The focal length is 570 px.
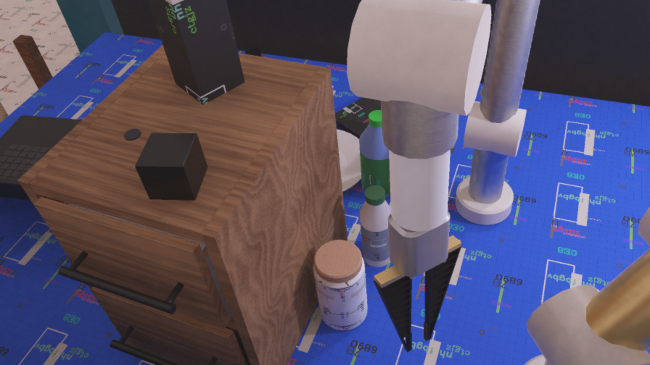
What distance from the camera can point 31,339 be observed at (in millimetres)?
904

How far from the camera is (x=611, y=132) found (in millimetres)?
1116

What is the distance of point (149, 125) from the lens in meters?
0.69

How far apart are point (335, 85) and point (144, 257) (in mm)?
783

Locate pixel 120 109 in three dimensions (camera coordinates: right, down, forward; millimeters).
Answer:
(-256, -91, 719)

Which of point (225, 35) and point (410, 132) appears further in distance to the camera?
point (225, 35)

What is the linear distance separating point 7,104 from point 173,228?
2.33 m

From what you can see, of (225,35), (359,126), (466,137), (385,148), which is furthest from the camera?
(359,126)

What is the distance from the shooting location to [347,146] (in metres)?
1.14

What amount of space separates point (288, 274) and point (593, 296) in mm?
367

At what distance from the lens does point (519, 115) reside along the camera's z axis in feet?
2.80

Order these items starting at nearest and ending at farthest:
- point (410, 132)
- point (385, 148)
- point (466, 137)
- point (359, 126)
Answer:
point (410, 132) < point (466, 137) < point (385, 148) < point (359, 126)

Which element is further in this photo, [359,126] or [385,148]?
[359,126]

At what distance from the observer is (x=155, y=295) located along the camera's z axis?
684 mm

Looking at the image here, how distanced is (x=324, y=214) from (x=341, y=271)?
10.2cm

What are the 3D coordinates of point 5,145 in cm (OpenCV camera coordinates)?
(-69.0, -7.9, 124.1)

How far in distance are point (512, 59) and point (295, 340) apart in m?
0.51

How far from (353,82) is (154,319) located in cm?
49.0

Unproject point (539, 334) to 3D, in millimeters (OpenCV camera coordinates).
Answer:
(243, 172, 652)

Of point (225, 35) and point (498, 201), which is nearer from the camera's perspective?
point (225, 35)

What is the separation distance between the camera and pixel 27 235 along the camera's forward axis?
1.06 metres

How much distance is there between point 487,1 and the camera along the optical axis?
1.21m

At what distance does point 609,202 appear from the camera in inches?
39.15
